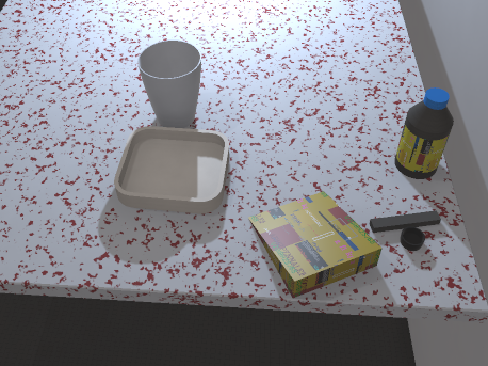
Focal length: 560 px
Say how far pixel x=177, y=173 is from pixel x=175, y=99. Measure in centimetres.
11
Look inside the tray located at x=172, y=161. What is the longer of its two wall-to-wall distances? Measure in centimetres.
15
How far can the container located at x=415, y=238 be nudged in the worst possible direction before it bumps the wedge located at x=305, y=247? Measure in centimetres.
5
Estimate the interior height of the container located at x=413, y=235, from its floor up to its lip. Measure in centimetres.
1
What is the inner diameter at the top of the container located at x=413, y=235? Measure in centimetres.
3
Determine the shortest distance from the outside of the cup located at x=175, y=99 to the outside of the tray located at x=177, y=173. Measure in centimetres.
2
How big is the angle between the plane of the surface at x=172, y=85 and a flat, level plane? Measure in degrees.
85
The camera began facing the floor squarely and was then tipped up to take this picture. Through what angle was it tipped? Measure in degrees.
40
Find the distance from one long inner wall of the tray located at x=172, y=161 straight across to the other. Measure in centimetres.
13
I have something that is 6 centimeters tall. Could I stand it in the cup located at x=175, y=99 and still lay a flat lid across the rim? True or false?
True.
